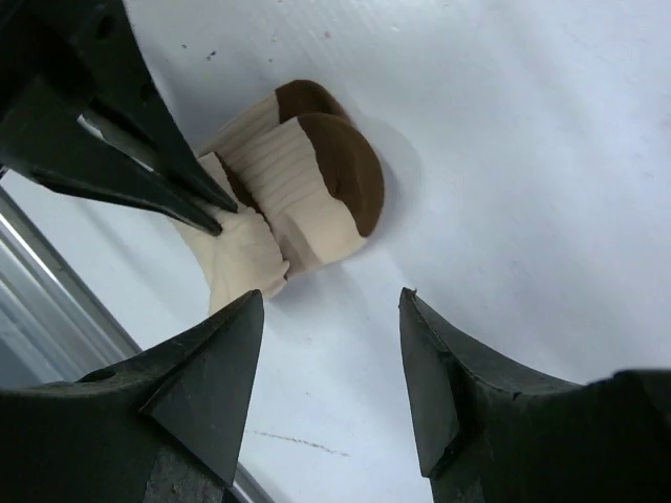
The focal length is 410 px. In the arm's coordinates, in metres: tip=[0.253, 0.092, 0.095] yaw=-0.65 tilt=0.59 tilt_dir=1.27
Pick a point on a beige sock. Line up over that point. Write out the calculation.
Beige sock: at (241, 261)
Going straight down, the gripper lands at: (366, 241)
Gap right in the picture: about -0.055 m
Gap up in the picture: about -0.004 m
Picture right, in the arm's axes = (cos(yaw), sin(yaw)) = (cos(-0.65), sin(-0.65)) = (0.796, -0.605)
Picture up, in the arm's axes = (-sin(yaw), cos(yaw)) = (0.605, 0.796)
Move = gap right * picture right + gap up * picture up = -0.055 * (0.796, -0.605) + (-0.004) * (0.605, 0.796) = (-0.046, 0.030) m
Target = tip + move = (0.253, 0.092) + (-0.046, 0.030) = (0.207, 0.122) m
Distance to move = sqrt((-0.046)^2 + 0.030^2) = 0.055 m
Lined up to begin with (within 0.02 m)? 0.055 >= 0.02, so no
